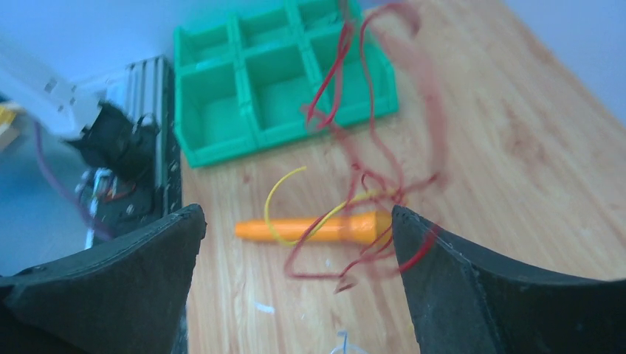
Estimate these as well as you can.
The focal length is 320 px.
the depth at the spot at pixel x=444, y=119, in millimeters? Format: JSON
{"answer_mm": 535}
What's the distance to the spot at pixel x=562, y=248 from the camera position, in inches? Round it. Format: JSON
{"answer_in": 16}
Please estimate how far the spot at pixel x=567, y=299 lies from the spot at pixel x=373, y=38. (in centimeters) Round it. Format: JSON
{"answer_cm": 57}
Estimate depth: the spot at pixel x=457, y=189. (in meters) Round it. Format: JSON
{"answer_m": 0.47}
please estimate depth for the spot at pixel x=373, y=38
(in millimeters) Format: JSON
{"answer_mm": 549}
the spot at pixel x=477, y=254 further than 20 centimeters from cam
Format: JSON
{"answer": false}
